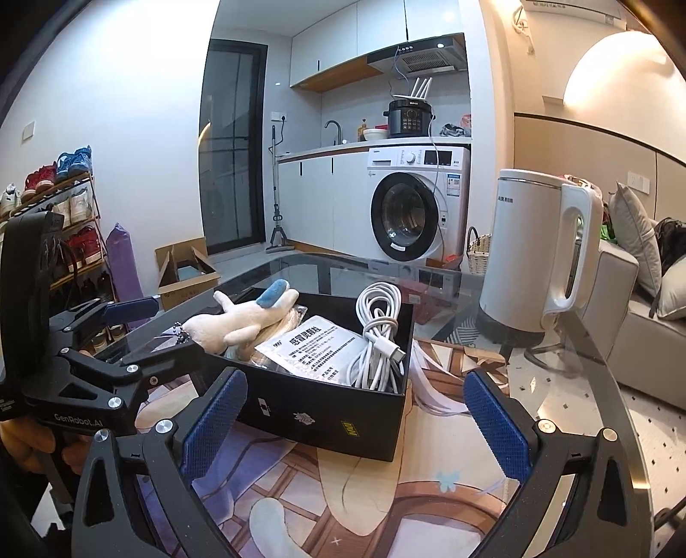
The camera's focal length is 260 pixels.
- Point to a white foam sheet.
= not in the image
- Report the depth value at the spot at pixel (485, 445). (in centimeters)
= 16.9
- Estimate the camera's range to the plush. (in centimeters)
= 20.0
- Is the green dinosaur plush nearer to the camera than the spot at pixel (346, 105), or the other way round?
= green dinosaur plush not found
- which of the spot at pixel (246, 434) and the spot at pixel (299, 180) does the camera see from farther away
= spot at pixel (299, 180)
